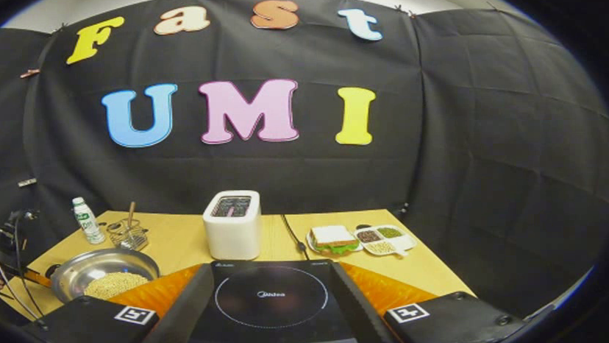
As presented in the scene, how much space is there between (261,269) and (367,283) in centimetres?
33.4

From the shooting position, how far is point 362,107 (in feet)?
2.519

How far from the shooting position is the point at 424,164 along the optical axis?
33.86 inches

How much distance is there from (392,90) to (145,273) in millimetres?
1011

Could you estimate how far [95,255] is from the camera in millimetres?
282

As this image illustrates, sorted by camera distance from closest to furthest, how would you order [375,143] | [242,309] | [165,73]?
[242,309], [165,73], [375,143]

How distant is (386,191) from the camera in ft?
2.944

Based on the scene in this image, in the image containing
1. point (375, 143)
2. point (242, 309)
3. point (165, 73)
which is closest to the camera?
point (242, 309)

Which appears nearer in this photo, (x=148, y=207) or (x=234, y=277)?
(x=234, y=277)

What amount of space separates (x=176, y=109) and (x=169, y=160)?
0.212 meters

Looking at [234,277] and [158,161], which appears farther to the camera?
[158,161]

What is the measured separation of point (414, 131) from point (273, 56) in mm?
643

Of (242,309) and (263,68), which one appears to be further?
(263,68)

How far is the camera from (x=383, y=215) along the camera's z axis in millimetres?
762

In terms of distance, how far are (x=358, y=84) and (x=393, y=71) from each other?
197 mm

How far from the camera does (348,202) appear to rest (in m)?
0.874

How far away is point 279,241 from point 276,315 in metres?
0.307

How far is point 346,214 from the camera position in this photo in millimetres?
767

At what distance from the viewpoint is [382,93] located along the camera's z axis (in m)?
0.767

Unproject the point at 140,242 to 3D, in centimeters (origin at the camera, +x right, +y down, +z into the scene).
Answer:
(-43.6, 21.1, 44.5)

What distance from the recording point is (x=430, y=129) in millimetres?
807

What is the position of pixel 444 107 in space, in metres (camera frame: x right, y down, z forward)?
(0.599, -0.316, 0.729)

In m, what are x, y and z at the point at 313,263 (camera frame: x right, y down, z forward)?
(0.024, 0.208, 0.413)
